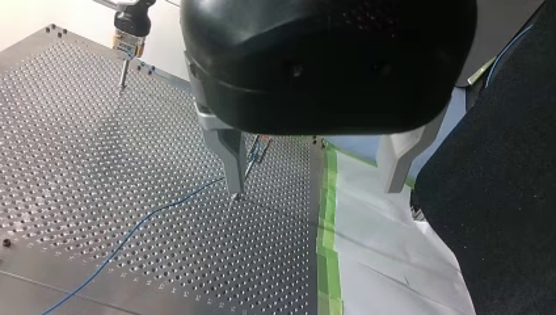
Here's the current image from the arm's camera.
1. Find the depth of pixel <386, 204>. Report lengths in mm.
About 1113 millimetres
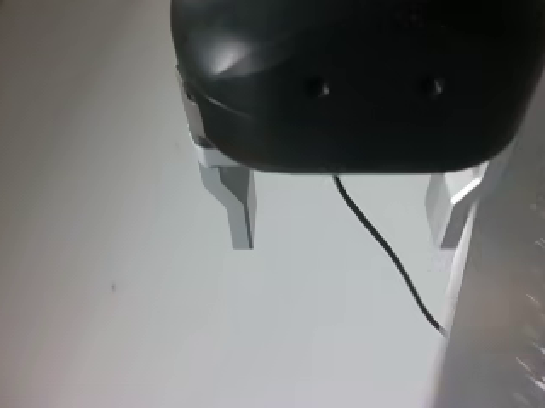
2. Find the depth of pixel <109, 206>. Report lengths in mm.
About 1455 millimetres
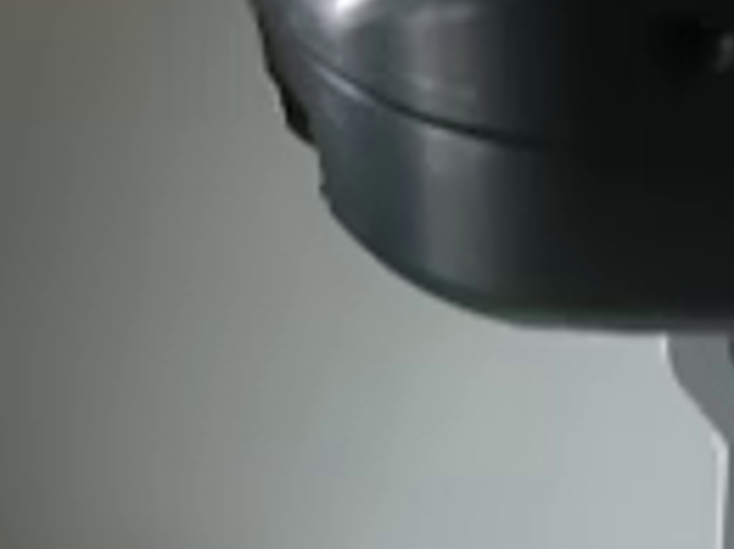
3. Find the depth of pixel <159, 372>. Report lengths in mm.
About 1611 millimetres
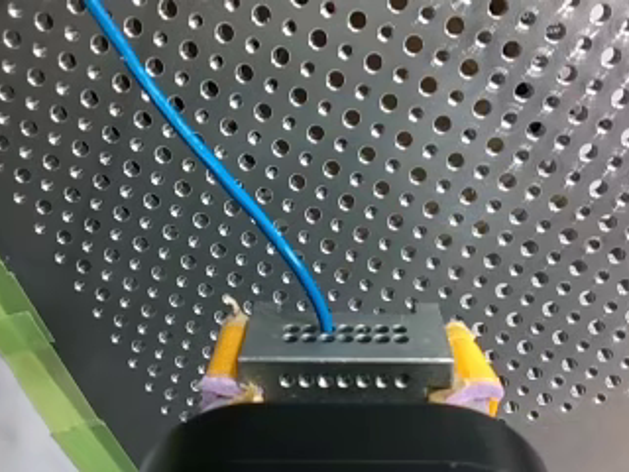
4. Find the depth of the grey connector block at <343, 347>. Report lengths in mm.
About 115 millimetres
